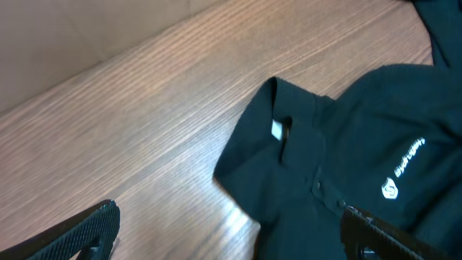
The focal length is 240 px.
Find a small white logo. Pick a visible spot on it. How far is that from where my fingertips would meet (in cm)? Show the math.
Where the fingertips would meet: pixel (229, 213), depth ≈ 9.5 cm
Small white logo: pixel (388, 187), depth ≈ 28.8 cm
Ahead = object depth - fingertip depth = 28.8 - 9.5 = 19.3 cm
Right of the fingertips ≈ 19.6 cm
Down from the fingertips ≈ 3.7 cm
Straight-line distance = √(ahead² + right² + down²) = √(19.3² + 19.6² + 3.7²) = 27.8 cm
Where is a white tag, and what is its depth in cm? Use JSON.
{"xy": [276, 127], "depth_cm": 29.6}
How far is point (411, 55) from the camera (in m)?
0.364
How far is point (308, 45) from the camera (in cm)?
35.6
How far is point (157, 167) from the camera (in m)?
0.282
